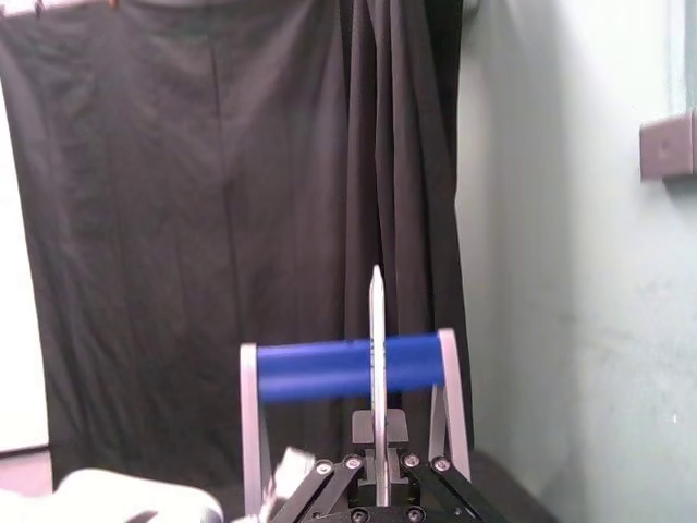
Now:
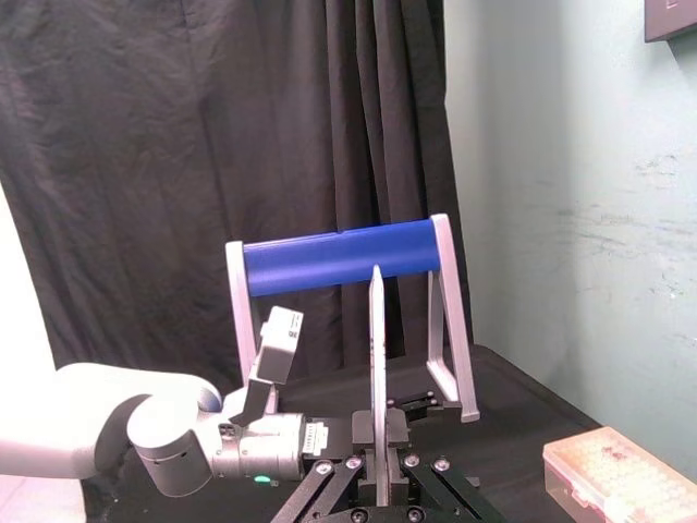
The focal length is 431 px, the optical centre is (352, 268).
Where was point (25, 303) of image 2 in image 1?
[29, 360]
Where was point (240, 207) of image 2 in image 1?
[251, 283]
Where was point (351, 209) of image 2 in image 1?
[359, 297]
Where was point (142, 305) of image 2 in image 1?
[144, 371]
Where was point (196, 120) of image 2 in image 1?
[219, 199]
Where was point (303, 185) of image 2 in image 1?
[314, 268]
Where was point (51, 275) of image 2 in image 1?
[60, 333]
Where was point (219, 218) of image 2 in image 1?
[230, 292]
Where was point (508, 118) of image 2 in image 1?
[514, 220]
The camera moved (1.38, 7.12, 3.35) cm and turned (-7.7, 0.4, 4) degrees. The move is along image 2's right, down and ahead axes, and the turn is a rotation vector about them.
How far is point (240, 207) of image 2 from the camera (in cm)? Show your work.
Same point in image 1: (251, 283)
Lens distortion: small
Without the rotation = (251, 283) rotated by (7.7, -0.4, -4) degrees = (247, 232)
Parallax in y = 232 - 207 = 25 px
Pixels from centre = 232 - 268 = -36 px
Depth = (focal length · move down - pixels from centre · move ahead) / parallax = (431 · 7.12 - (-36) · 3.35) / 25 = (3068.72 - (-120.6)) / 25 = 3189.32 / 25 = 127.6 cm
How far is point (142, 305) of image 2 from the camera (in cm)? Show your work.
Same point in image 1: (144, 371)
Lens distortion: small
Without the rotation = (144, 371) rotated by (7.7, -0.4, -4) degrees = (151, 326)
Parallax in y = 326 - 305 = 21 px
Pixels from centre = 326 - 268 = 58 px
Depth = (focal length · move down - pixels from centre · move ahead) / parallax = (431 · 7.12 - 58 · 3.35) / 21 = (3068.72 - 194.3) / 21 = 2874.42 / 21 = 136.9 cm
